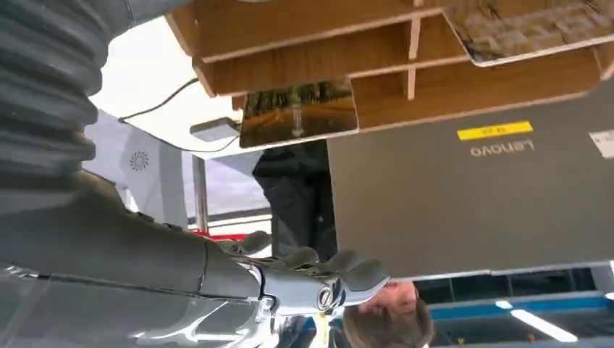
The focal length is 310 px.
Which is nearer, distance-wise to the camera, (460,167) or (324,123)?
(324,123)

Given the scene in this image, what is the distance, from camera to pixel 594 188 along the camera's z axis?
285mm

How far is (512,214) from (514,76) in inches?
6.63

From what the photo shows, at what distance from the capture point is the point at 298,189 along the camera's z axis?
881mm

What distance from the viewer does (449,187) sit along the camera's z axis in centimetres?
31.4

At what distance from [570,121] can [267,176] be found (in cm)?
70.2

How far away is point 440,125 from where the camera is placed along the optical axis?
0.35 metres

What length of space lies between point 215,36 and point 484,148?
0.29 metres

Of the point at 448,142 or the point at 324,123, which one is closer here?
the point at 324,123

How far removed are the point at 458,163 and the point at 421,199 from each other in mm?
58

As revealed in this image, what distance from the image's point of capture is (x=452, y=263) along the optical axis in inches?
10.96

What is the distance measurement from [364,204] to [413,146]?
8.7 centimetres

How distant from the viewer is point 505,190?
302mm

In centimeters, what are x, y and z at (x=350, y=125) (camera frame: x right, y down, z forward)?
(1.9, -2.3, 14.3)

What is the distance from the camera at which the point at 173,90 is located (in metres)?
0.42

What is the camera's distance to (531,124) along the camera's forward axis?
1.082 ft

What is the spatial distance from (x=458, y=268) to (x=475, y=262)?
16 millimetres

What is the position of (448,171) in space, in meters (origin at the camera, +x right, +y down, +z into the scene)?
(0.146, -0.005, 0.324)

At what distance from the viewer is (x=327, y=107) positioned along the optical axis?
15.2 cm

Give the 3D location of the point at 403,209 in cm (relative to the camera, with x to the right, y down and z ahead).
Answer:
(9.6, 3.4, 31.3)
